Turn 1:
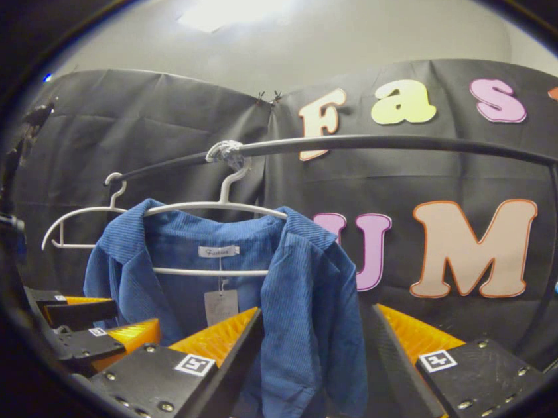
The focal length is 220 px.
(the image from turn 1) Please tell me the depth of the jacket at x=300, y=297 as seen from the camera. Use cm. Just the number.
25.5
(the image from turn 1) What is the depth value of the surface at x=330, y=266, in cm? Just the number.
28.5
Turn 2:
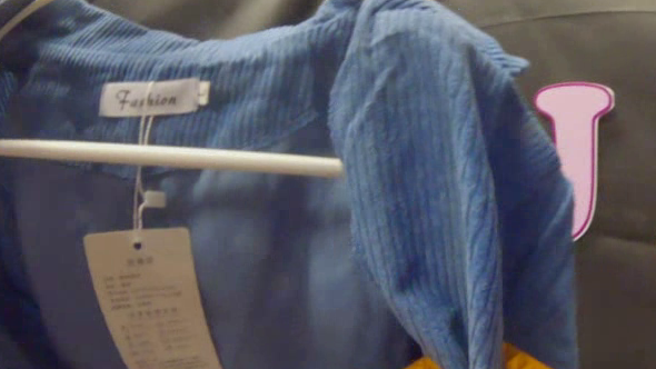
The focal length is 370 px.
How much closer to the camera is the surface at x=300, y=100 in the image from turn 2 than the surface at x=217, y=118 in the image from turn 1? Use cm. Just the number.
77.1
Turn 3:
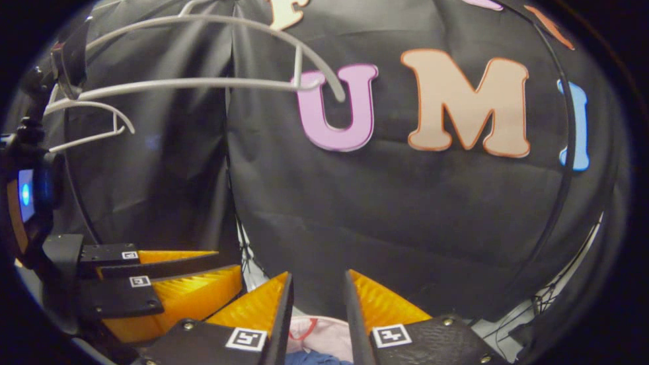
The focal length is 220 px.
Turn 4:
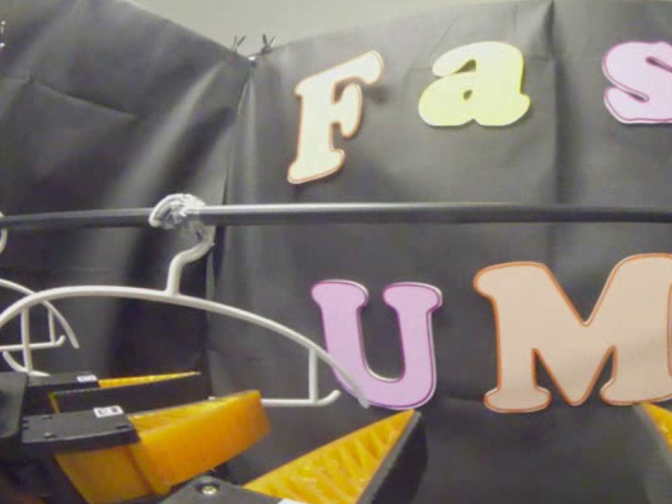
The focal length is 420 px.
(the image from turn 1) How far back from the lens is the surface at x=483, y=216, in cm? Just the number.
33.9
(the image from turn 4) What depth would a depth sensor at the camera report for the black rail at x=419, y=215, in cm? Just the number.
33.2
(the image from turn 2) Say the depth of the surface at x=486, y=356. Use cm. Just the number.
9.3
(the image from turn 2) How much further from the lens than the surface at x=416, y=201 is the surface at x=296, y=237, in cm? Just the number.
5.1
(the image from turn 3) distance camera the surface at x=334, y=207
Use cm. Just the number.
67.2
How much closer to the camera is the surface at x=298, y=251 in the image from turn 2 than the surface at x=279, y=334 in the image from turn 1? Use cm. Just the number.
7.0
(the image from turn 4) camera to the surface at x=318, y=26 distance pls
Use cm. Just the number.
121.4
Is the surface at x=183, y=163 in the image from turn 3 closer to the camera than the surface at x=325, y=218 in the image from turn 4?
no
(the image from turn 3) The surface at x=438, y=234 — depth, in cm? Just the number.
53.6
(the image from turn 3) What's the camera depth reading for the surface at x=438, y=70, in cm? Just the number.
39.1
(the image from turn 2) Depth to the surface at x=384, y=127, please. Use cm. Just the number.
13.1
